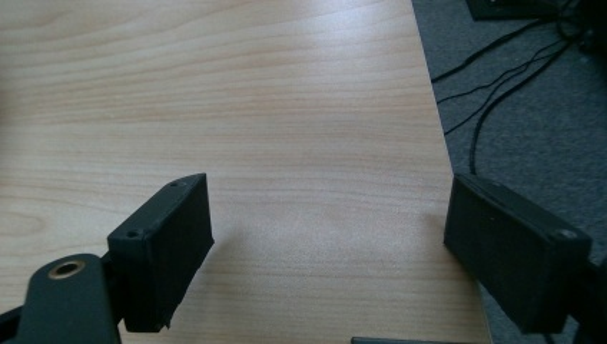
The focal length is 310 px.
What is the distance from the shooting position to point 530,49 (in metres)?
1.080

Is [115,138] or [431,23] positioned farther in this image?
[431,23]

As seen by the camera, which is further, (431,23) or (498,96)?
(431,23)

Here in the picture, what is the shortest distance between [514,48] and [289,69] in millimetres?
1267

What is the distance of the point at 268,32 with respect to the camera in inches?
6.29

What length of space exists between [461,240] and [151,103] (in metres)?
0.135

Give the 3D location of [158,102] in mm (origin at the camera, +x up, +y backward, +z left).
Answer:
(31, -141, 66)

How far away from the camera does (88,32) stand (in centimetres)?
17.2

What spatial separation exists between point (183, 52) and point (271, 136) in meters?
0.073

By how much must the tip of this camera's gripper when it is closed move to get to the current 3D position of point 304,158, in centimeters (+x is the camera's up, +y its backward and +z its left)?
(1.2, -0.8, 0.8)

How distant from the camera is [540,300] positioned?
6.0 cm

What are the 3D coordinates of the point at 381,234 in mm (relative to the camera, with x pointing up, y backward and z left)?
(-21, -104, -26)

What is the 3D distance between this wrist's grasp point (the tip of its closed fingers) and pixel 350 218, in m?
0.013

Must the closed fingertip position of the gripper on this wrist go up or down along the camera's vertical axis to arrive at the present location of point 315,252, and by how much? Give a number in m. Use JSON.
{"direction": "down", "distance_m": 0.020}

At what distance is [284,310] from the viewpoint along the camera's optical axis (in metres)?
0.094

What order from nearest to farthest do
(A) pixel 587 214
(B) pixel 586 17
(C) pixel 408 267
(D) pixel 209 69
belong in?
(C) pixel 408 267 < (D) pixel 209 69 < (A) pixel 587 214 < (B) pixel 586 17

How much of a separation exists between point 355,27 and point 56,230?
0.512 ft

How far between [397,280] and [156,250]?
0.230 feet

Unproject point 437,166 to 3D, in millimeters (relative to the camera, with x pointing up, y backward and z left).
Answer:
(2, -115, -50)

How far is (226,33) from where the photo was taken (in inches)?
6.37

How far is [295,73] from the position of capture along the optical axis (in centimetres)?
14.3

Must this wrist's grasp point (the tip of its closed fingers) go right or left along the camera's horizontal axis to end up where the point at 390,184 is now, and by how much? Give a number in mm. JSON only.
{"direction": "right", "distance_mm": 23}

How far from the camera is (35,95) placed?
149 millimetres

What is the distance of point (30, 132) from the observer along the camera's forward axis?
0.138 meters

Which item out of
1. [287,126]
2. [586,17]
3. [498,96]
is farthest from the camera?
[586,17]

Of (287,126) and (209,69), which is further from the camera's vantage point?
(209,69)

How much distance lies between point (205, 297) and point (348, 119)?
0.084 metres
